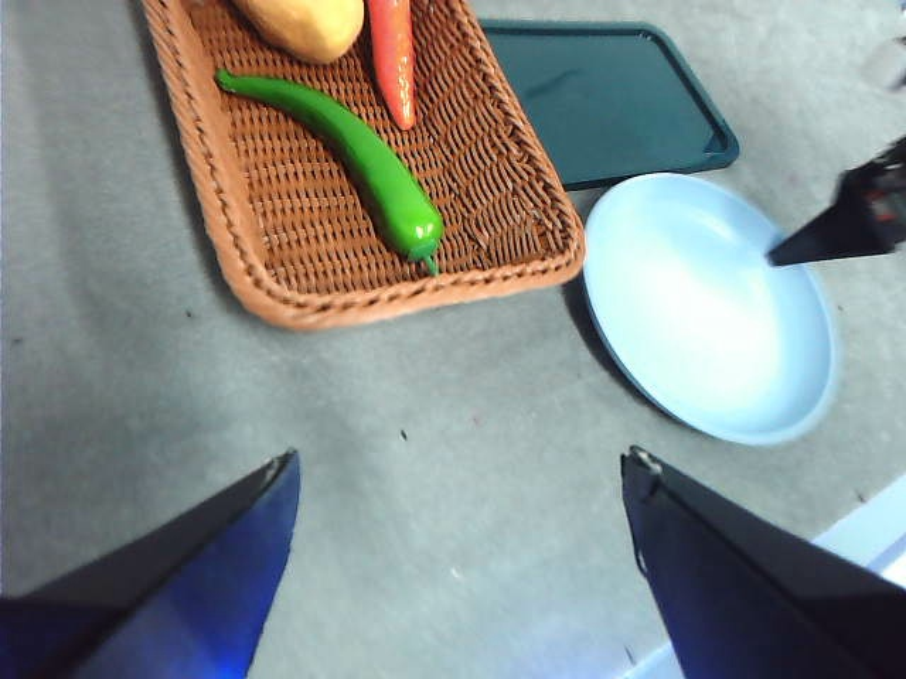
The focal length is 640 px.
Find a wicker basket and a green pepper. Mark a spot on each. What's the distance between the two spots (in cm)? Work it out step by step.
Wicker basket: pixel (205, 198), depth: about 28.5 cm
Green pepper: pixel (347, 157), depth: about 36.3 cm
Offset across the image: about 6.3 cm
Depth offset = 36.3 - 28.5 = 7.8 cm
Total distance = sqrt(offset across the image^2 + depth offset^2) = sqrt(6.3^2 + 7.8^2) = 10.0 cm
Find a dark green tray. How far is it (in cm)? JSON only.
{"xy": [609, 99], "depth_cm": 52.5}
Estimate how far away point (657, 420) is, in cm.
39.9
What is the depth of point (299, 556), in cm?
28.9
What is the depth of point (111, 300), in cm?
31.0
